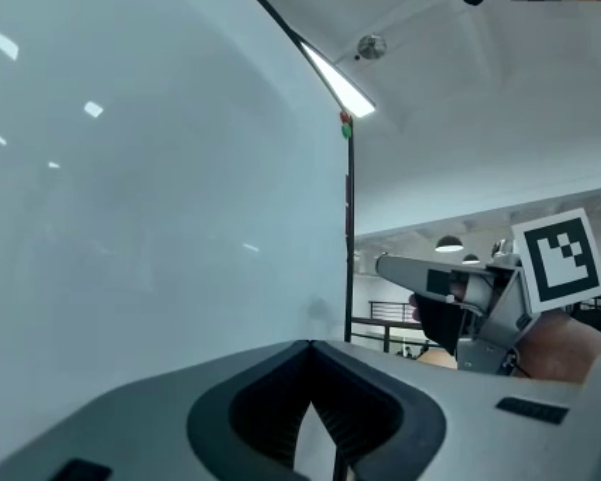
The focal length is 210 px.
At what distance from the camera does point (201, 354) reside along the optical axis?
0.481 feet

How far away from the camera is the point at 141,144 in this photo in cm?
11.4

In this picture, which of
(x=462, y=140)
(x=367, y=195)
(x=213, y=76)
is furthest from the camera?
(x=367, y=195)

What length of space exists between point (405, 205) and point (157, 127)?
2.946 meters

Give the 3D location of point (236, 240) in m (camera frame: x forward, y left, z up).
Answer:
(0.176, 0.054, 0.000)

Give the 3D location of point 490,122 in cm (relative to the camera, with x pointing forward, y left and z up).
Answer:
(186.5, -236.0, 149.5)

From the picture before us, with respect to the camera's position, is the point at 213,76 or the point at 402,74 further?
the point at 402,74

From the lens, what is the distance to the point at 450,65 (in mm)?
1705

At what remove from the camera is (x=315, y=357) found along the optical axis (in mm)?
97

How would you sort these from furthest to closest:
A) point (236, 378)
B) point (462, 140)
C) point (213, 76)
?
1. point (462, 140)
2. point (213, 76)
3. point (236, 378)

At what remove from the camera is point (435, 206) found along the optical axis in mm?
2338

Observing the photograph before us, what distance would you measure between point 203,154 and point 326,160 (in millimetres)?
216

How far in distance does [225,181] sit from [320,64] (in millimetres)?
1652

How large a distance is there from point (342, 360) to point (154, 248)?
125mm

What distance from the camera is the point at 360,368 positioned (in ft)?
0.244

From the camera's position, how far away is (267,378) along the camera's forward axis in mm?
73

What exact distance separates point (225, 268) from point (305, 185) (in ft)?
0.506

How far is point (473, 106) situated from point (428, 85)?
0.698 m

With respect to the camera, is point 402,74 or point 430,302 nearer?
point 430,302

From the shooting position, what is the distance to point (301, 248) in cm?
25.2

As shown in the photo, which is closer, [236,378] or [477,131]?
[236,378]

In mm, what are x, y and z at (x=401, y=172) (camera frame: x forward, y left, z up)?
(2712, -1411, 956)

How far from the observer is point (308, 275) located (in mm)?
261
